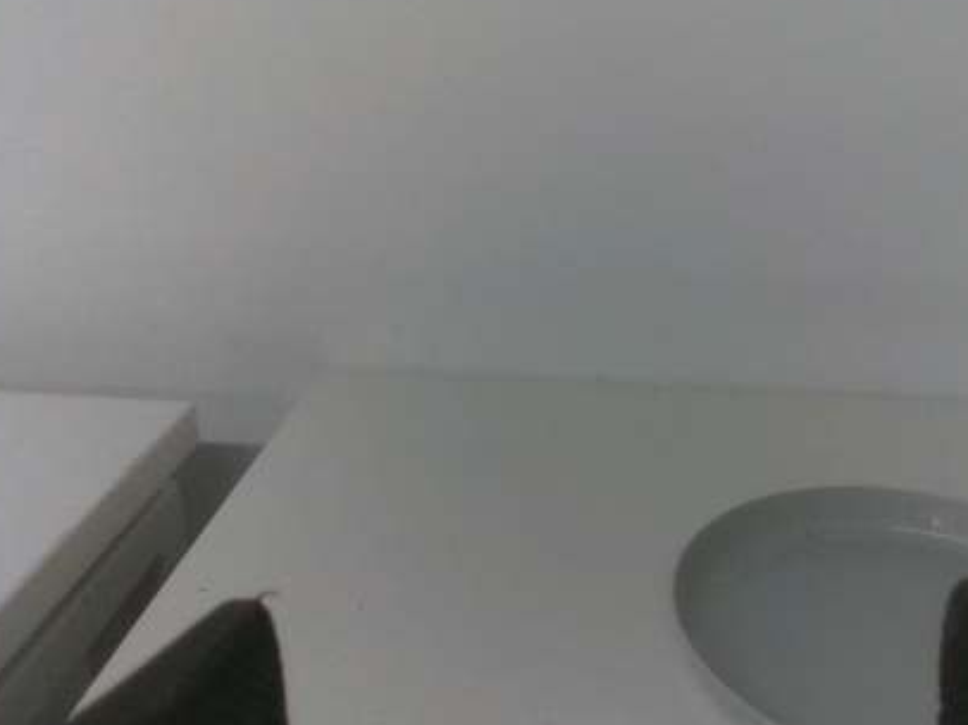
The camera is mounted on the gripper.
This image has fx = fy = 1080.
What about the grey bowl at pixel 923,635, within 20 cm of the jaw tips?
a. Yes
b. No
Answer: b
